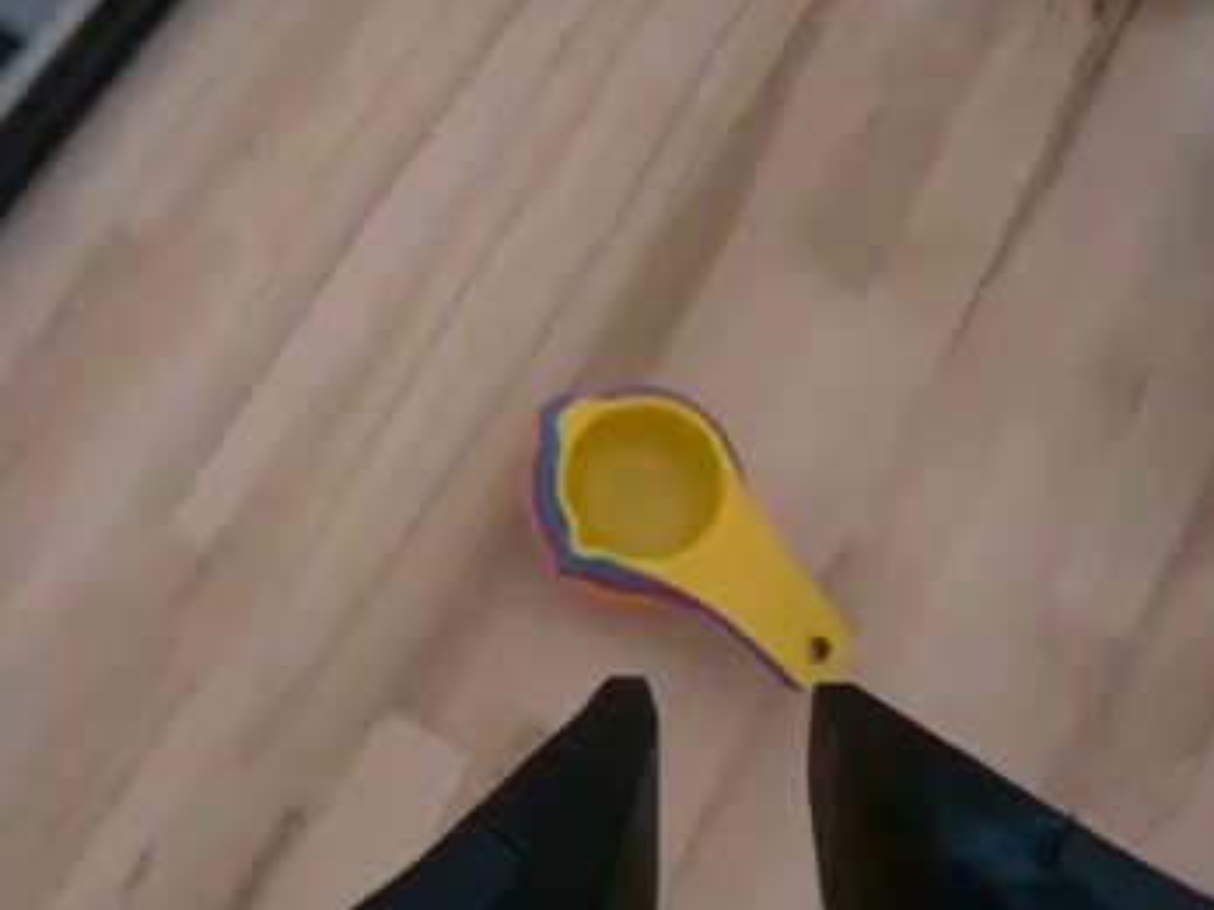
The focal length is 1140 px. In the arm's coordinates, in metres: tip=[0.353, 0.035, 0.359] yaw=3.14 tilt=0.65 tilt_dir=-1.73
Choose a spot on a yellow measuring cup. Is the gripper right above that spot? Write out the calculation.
Yellow measuring cup: pixel (655, 526)
Spot straight below the gripper: (571, 863)
Gap right in the picture ≈ 0.028 m
Gap up in the picture ≈ 0.123 m
Picture right, in the arm's axes = (cos(yaw), sin(yaw)) = (cos(3.14), sin(3.14)) = (-1.000, 0.002)
Picture up, in the arm's axes = (-sin(yaw), cos(yaw)) = (-0.002, -1.000)
Move = gap right * picture right + gap up * picture up = 0.028 * (-1.000, 0.002) + 0.123 * (-0.002, -1.000) = (-0.028, -0.123) m
New position = tip + move = (0.353, 0.035) + (-0.028, -0.123) = (0.325, -0.088) m
Length of the move = sqrt((-0.028)^2 + (-0.123)^2) = 0.126 m
Lined up (within 0.02 m)? 0.126 >= 0.02, so no
